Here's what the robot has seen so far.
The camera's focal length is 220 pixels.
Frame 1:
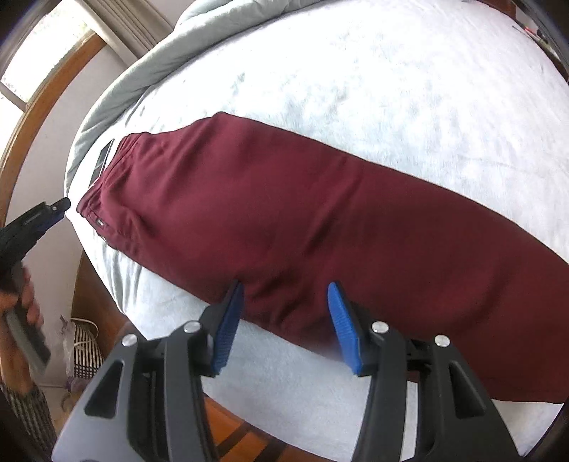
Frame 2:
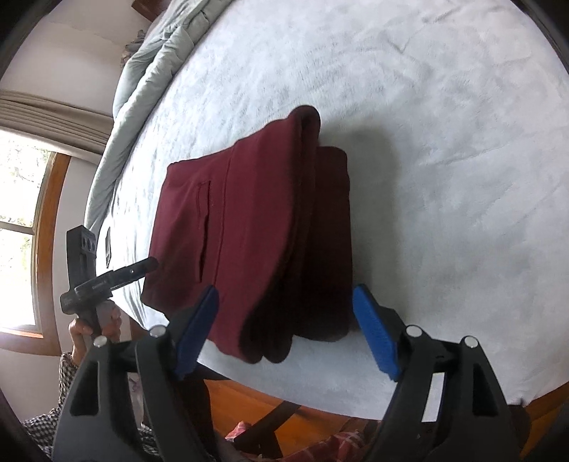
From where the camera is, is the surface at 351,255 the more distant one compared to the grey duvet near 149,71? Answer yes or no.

No.

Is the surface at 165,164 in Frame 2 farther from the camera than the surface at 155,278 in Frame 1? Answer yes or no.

Yes.

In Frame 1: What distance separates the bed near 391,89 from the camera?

22.0 cm.

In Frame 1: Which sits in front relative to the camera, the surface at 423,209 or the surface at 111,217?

The surface at 423,209.

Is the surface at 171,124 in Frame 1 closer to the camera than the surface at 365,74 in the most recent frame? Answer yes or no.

No.

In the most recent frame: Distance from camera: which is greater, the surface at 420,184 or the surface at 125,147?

The surface at 125,147.

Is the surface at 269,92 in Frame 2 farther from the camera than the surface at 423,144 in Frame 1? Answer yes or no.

Yes.

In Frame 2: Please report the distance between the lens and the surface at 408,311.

13.9 cm.

